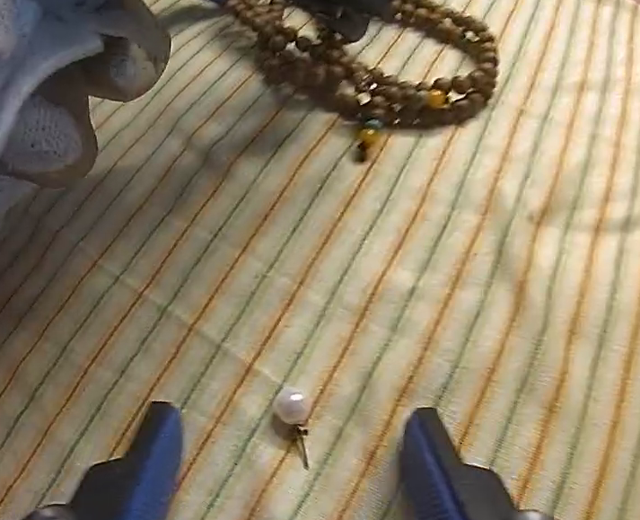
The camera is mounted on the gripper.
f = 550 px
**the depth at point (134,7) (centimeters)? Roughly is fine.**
13 centimeters.

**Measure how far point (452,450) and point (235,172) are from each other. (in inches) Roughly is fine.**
4 inches.

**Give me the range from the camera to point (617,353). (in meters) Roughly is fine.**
0.13 meters.

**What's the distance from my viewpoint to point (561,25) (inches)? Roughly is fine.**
8 inches.

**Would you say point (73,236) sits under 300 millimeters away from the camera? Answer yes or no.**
Yes.

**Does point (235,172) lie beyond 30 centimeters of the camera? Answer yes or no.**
No.

